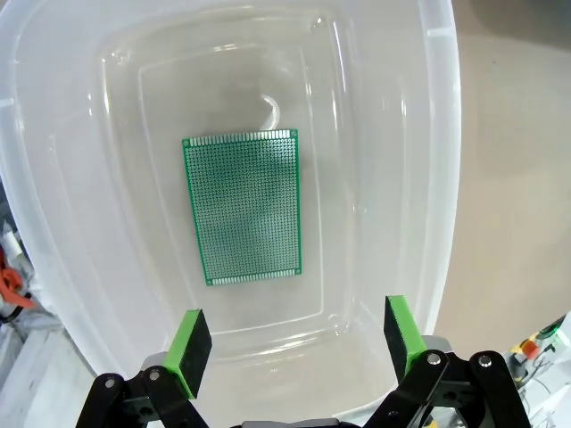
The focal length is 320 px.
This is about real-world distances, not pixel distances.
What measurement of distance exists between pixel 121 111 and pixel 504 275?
0.435 meters

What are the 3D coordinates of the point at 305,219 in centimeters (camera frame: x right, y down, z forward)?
(1.6, 0.1, 25.6)

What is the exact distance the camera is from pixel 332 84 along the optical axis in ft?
0.707

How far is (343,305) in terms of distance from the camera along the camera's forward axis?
29.9 cm

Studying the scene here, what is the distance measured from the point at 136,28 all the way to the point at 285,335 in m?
0.292

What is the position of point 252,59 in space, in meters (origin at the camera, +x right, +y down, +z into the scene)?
(-0.022, -0.108, 0.200)

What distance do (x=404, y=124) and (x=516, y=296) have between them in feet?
1.153

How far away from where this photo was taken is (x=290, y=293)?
11.13 inches

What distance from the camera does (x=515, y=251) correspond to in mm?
321

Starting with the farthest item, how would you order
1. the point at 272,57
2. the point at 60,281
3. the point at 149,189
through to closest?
1. the point at 149,189
2. the point at 272,57
3. the point at 60,281

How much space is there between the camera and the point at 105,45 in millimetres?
175

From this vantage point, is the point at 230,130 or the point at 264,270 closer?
the point at 230,130

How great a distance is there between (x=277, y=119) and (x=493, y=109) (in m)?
0.202

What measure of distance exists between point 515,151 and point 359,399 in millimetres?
354

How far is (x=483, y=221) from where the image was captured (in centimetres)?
29.1

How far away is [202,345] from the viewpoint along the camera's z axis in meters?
0.128

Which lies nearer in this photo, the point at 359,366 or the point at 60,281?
the point at 60,281

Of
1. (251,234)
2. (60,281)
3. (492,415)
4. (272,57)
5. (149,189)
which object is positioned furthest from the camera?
(251,234)

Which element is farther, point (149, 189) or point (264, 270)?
point (264, 270)

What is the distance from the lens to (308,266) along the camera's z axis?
0.274 m

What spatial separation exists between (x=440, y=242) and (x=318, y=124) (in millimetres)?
119

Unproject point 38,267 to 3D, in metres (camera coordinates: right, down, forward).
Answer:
(-0.131, 0.026, 0.136)

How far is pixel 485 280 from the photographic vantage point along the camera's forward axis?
329 mm
